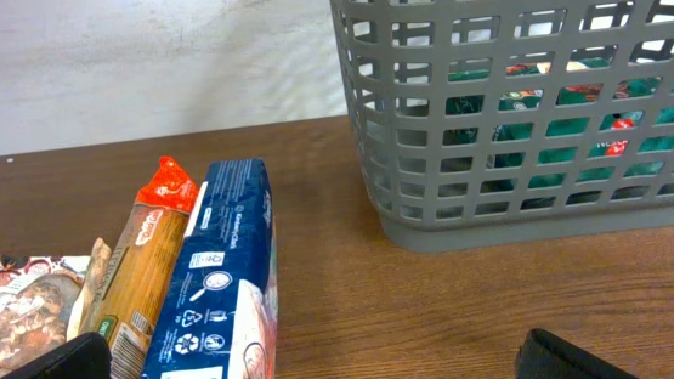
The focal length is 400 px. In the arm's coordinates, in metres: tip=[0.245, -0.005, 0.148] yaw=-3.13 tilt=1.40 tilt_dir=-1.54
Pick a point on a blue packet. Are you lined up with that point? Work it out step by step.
Blue packet: at (210, 312)
Going straight down, the gripper lands: below the image
Gap right in the image ≈ -0.074 m
Gap up in the image ≈ 0.091 m
Image right, in the arm's axes = (cos(yaw), sin(yaw)) = (cos(-3.13), sin(-3.13)) = (-1.000, -0.012)
Image up, in the arm's axes = (-sin(yaw), cos(yaw)) = (0.012, -1.000)
Move = gap right × image right + gap up × image up = -0.074 × (-1.000, -0.012) + 0.091 × (0.012, -1.000) = (0.075, -0.090) m
Target = tip + move = (0.245, -0.005) + (0.075, -0.090) = (0.320, -0.095) m
Distance to move = √(0.075² + (-0.090)²) = 0.117 m
Lined up (within 0.02 m)? 0.117 ≥ 0.02, so no
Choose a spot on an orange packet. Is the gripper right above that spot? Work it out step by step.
Orange packet: at (145, 281)
Going straight down, the gripper lands: below the image
Gap right in the image ≈ -0.134 m
Gap up in the image ≈ 0.133 m
Image right, in the arm's axes = (cos(yaw), sin(yaw)) = (cos(-3.13), sin(-3.13)) = (-1.000, -0.012)
Image up, in the arm's axes = (-sin(yaw), cos(yaw)) = (0.012, -1.000)
Move = gap right × image right + gap up × image up = -0.134 × (-1.000, -0.012) + 0.133 × (0.012, -1.000) = (0.136, -0.131) m
Target = tip + move = (0.245, -0.005) + (0.136, -0.131) = (0.381, -0.136) m
Distance to move = √(0.136² + (-0.131)²) = 0.189 m
Lined up (within 0.02 m)? 0.189 ≥ 0.02, so no
